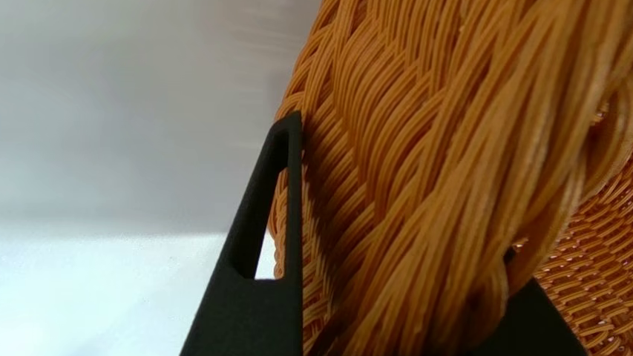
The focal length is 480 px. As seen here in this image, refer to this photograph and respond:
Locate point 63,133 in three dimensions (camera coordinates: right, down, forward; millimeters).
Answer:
(-86, -15, 161)

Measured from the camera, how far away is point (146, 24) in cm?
14.7

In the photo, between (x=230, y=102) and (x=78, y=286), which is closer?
(x=230, y=102)

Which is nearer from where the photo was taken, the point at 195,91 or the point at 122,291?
the point at 195,91

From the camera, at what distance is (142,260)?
221 mm

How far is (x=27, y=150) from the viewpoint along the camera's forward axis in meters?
0.161

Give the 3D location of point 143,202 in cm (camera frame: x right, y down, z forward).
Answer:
(-7.1, 1.0, 19.7)

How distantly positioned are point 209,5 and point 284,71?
3.9cm

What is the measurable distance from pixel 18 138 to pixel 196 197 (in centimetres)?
7.2

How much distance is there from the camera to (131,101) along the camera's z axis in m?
0.163

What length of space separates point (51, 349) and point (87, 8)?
0.591 feet

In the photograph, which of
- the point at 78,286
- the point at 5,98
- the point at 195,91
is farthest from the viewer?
the point at 78,286

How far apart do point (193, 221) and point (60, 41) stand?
99 millimetres

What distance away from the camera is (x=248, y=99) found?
182 mm

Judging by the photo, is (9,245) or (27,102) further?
(9,245)

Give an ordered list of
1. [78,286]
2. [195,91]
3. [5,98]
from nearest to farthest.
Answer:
[5,98]
[195,91]
[78,286]

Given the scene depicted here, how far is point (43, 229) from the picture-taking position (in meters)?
0.186

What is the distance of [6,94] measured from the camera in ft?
0.474

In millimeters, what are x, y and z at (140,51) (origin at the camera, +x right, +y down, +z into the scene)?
(-57, -41, 152)

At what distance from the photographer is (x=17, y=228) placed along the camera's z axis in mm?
182

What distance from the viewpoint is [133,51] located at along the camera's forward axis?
15.1 centimetres

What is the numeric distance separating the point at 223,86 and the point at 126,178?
0.053 meters
